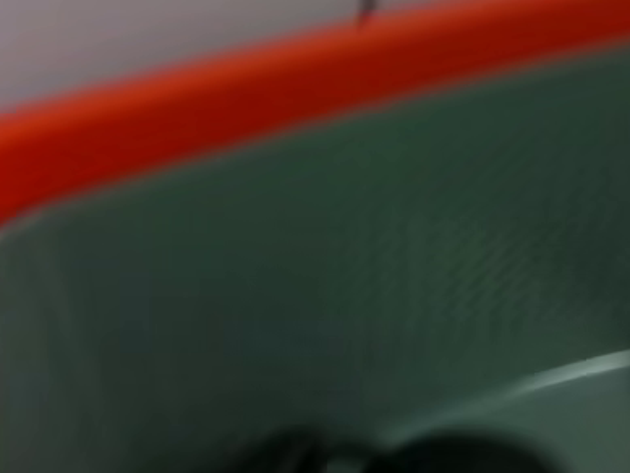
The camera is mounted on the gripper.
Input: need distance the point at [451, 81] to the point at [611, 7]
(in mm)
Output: roughly 49 mm
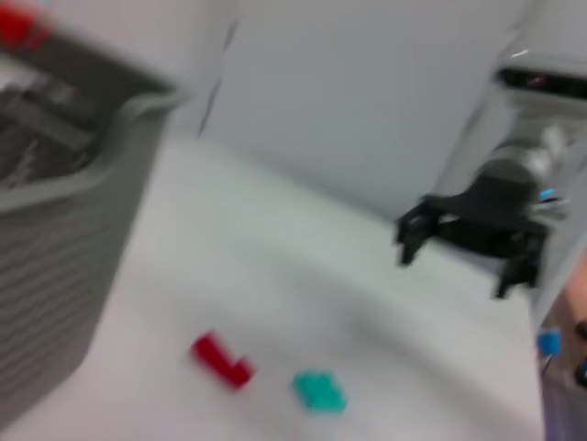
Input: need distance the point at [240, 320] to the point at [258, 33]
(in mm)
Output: roughly 579 mm
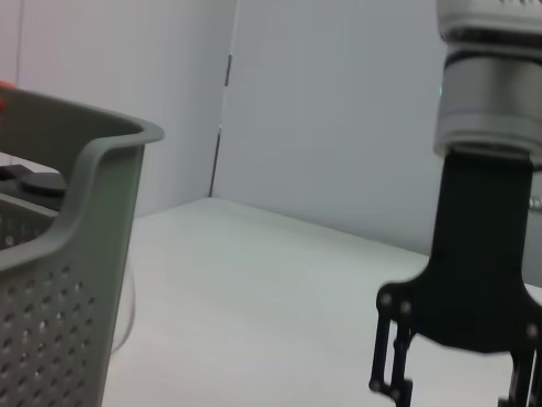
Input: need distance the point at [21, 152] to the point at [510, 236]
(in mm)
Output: roughly 261 mm
